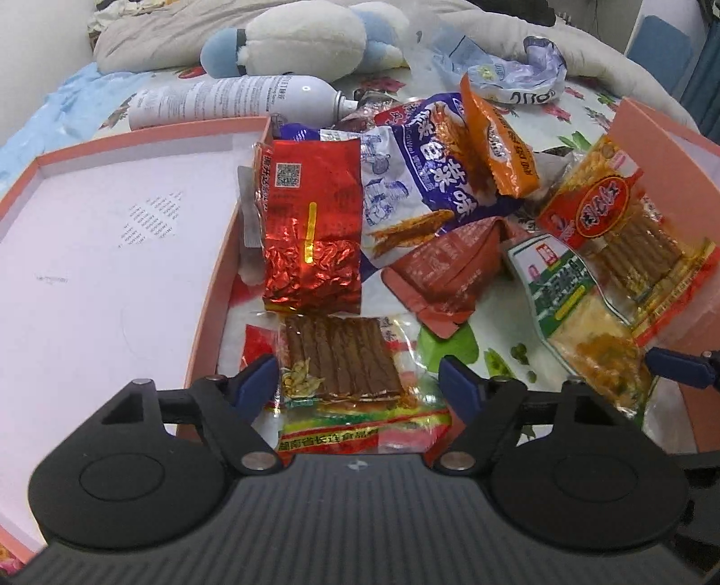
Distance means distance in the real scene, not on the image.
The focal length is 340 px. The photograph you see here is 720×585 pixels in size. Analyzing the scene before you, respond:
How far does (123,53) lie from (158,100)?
448 mm

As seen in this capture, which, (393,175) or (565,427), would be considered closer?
(565,427)

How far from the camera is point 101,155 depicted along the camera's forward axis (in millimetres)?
260

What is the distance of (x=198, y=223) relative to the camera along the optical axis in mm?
222

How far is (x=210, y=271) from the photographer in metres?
0.200

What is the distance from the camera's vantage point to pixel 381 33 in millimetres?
318

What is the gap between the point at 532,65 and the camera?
38.1cm

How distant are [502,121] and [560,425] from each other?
21.3 cm

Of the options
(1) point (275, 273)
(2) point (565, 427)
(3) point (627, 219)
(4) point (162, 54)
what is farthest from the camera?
(4) point (162, 54)

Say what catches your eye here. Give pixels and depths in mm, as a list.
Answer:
- red-and-yellow packet [360, 423]: 147 mm

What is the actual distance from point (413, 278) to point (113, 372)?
0.191 meters

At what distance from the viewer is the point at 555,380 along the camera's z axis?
17.0cm

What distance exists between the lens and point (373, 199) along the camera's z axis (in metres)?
0.196

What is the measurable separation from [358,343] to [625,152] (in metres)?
0.270

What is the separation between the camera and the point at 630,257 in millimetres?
194

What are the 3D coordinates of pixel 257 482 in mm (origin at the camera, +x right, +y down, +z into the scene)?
(-19, 37, 52)

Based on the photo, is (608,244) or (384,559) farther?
(608,244)

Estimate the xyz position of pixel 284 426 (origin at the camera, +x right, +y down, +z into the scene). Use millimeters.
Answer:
(-35, 67, 146)
